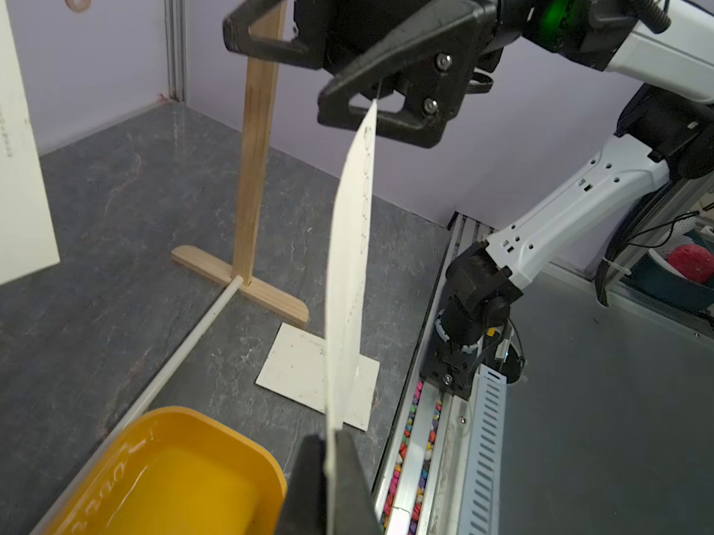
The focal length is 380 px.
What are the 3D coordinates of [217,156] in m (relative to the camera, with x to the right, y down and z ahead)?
(-0.285, -0.212, 0.740)

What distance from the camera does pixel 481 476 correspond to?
1.573 feet

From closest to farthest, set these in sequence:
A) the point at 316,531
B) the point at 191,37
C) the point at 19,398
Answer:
1. the point at 316,531
2. the point at 19,398
3. the point at 191,37

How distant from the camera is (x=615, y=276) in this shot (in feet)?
2.557

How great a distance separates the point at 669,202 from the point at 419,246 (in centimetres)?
40.2

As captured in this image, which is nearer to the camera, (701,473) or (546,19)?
(546,19)

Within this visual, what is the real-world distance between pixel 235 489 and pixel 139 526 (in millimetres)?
87

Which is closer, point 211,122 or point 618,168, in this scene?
point 618,168

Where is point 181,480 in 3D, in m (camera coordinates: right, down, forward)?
(-0.174, 0.195, 0.373)

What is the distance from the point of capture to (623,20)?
0.830 feet

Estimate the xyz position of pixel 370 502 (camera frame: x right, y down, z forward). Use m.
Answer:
(0.002, 0.041, 0.076)

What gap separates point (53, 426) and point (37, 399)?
0.035 m

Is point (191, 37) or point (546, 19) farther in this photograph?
point (191, 37)

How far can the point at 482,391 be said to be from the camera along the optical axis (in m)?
0.561

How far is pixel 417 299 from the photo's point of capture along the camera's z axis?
2.096ft

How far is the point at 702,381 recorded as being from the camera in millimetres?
702

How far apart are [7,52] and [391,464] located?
0.469 meters

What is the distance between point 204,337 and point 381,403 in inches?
9.33

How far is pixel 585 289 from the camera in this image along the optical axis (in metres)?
0.785

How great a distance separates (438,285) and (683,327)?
1.592 feet

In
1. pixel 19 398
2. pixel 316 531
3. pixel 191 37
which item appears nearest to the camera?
pixel 316 531

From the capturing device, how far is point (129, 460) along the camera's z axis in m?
0.341

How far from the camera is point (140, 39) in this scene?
721 mm
